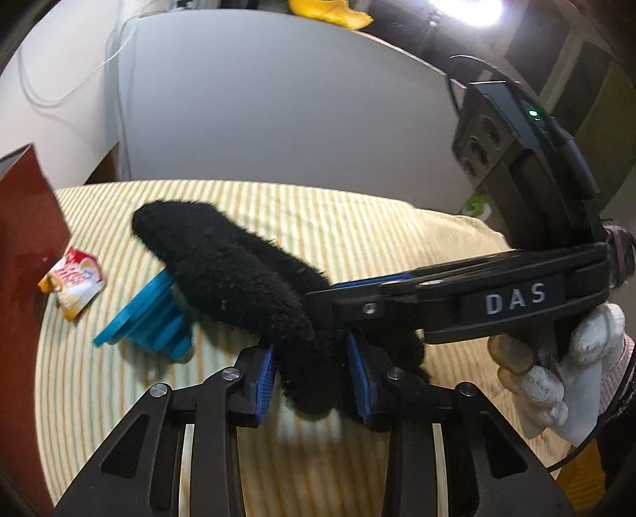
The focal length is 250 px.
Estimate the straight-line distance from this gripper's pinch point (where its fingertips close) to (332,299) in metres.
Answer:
0.030

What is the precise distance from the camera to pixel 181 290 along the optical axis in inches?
3.89

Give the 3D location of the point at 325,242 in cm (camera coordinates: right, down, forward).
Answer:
(1.0, -2.0, 21.3)

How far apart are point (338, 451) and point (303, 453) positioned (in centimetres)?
2.2

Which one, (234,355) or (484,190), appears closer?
(484,190)

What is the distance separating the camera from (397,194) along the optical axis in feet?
2.397

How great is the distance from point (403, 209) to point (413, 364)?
199 millimetres

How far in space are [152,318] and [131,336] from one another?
1.6 cm

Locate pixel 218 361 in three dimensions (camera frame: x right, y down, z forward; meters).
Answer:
(-0.058, 0.059, 0.134)

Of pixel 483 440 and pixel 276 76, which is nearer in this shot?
pixel 483 440

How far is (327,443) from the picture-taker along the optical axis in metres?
0.120

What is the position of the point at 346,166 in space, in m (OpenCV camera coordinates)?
(0.087, -0.268, 0.622)

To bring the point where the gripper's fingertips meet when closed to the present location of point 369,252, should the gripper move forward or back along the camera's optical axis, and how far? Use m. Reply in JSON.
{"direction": "forward", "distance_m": 0.090}

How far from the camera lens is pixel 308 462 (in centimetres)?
11.0

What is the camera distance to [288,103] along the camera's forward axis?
0.460m

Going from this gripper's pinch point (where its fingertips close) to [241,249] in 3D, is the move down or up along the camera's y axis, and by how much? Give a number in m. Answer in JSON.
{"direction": "up", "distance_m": 0.043}

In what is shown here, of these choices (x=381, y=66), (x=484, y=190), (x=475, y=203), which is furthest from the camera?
(x=475, y=203)

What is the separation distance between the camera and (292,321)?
111 mm

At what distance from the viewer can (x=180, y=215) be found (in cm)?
11.8

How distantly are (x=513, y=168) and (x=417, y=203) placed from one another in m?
0.774

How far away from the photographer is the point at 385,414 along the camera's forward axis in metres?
0.064

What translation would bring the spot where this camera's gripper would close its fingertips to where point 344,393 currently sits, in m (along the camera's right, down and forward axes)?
(0.018, 0.040, -0.002)

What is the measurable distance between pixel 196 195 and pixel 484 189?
230 mm

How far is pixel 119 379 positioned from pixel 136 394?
0.052ft

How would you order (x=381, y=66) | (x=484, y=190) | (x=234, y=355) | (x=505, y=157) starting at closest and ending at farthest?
(x=505, y=157) < (x=484, y=190) < (x=234, y=355) < (x=381, y=66)

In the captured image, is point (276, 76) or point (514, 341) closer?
point (514, 341)

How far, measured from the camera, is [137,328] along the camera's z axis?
0.095 m
